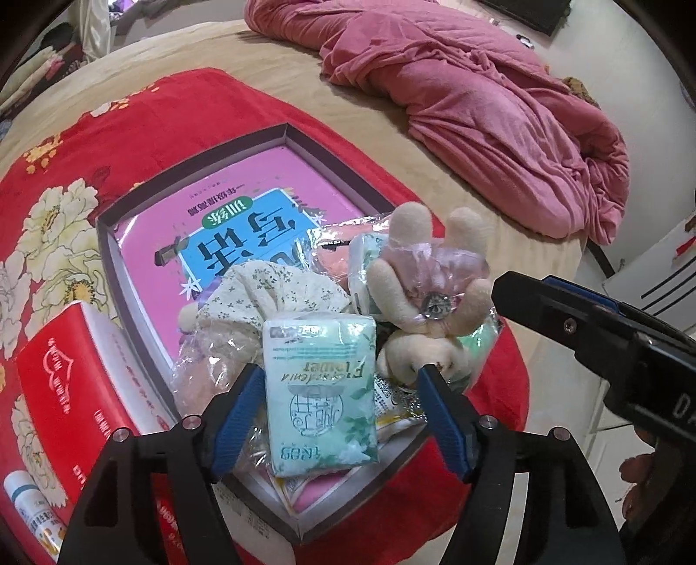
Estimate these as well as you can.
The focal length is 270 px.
Let me know the depth of the cream plush rabbit located at column 431, row 287. Give it in mm. No need to be exact.
132 mm.
is the floral cloth located at column 270, row 283 more distant from the lens than the shallow grey box located at column 279, row 131
Reply YES or NO.
NO.
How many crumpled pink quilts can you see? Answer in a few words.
Just one quilt.
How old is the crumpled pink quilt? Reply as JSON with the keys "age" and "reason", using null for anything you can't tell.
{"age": null, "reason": "The quilt's age can't be told from a photo."}
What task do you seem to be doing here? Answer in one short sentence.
I seem to be putting small items into, or taking them out of, a shallow box on a bed.
